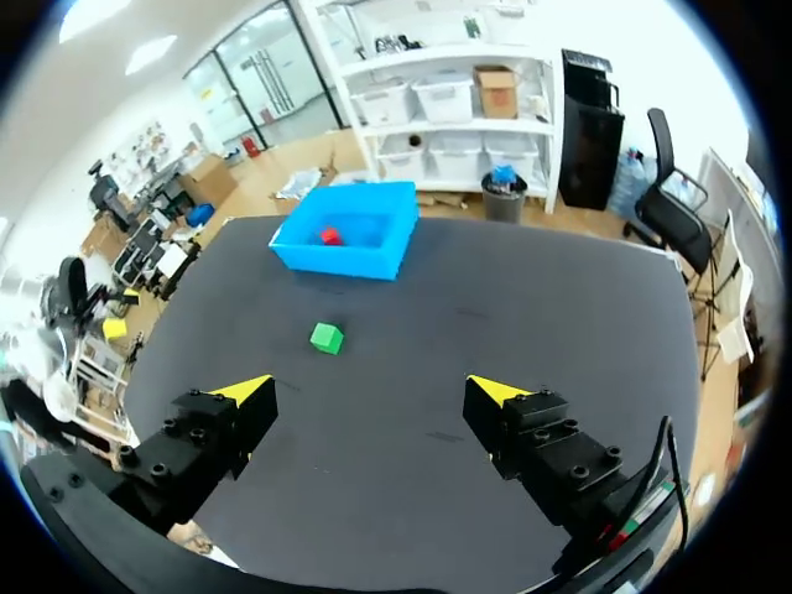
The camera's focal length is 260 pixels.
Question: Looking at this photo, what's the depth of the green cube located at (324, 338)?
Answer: That's 13 inches.

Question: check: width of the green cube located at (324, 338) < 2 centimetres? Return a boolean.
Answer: false

